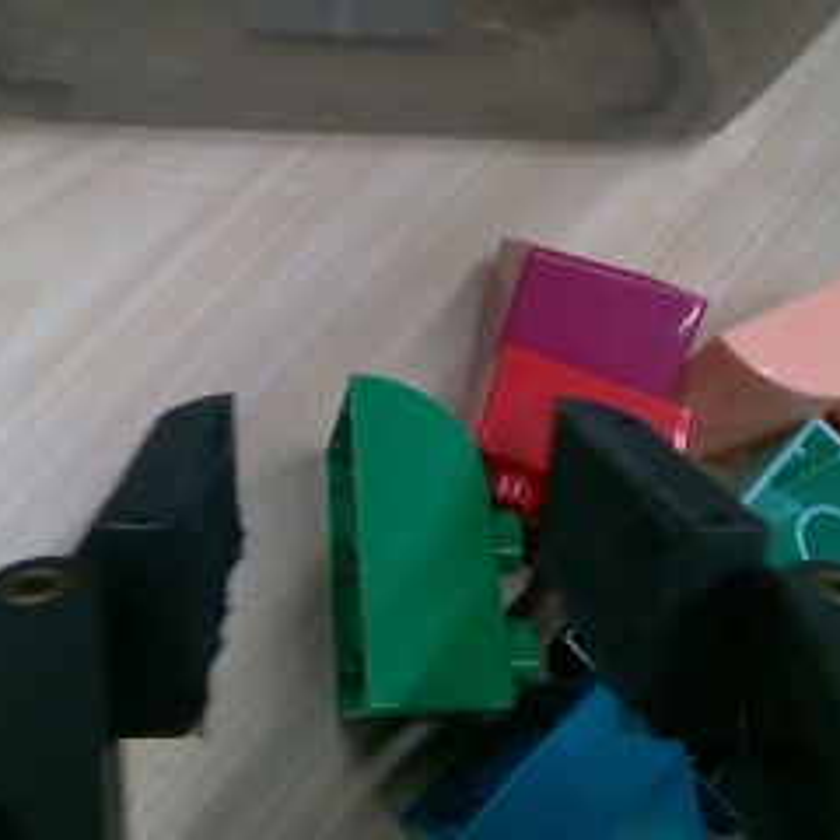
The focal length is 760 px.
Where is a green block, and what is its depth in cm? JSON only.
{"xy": [435, 656], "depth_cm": 9.9}
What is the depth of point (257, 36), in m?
0.180
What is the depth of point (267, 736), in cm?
12.3
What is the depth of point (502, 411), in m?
0.115
